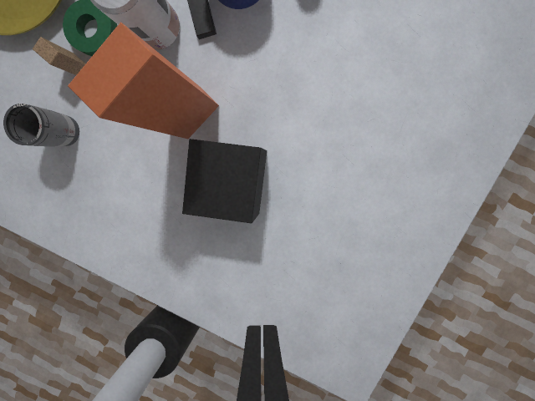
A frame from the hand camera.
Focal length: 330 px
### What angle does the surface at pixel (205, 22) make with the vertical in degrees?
90

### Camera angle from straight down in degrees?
8

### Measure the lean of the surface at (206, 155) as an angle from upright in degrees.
90

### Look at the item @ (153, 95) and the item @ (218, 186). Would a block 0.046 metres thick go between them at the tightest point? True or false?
False.

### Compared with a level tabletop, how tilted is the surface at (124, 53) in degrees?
0

